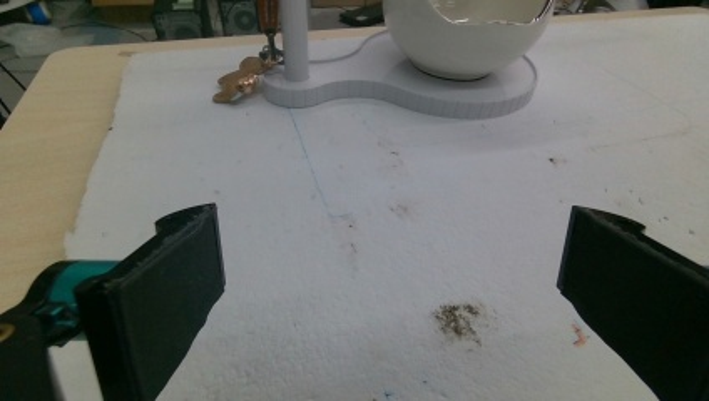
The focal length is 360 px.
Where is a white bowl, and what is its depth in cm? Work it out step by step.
Position in the image: (462, 37)
Edges: (395, 40), (535, 40)
Size in the image = 535 - 395 = 140 px
Actual size ≈ 10.7 cm
Depth = focal length × actual size / size in the image = 360 × 10.7 / 140 = 27.5 cm
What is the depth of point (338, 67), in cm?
31.6
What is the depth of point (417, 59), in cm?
29.8
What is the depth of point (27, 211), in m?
0.226
